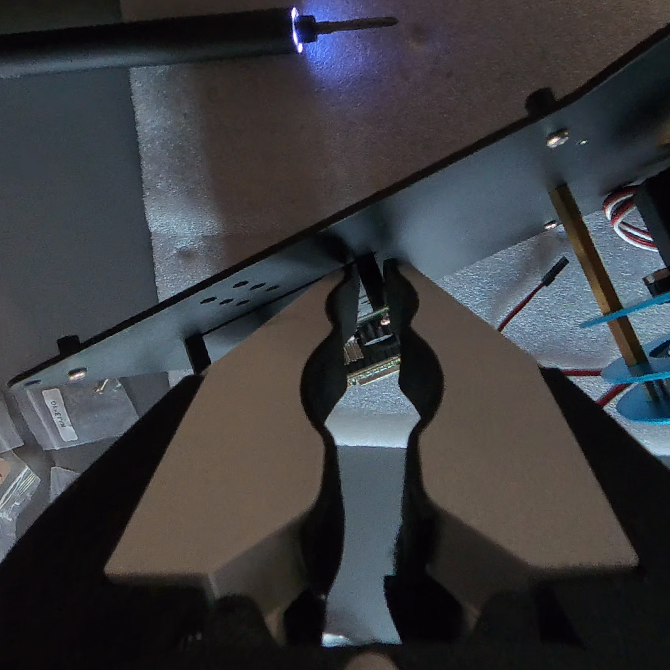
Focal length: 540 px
Is the distance from the camera to point (201,546) greater than the distance to point (396,467)?
A: No
B: Yes
Answer: A
In this image, which is closer: point (442,628) or point (307,354)?
A: point (307,354)
B: point (442,628)
Answer: A
Point (174,30) and point (573,577): which is further from the camera?
A: point (174,30)
B: point (573,577)
Answer: A
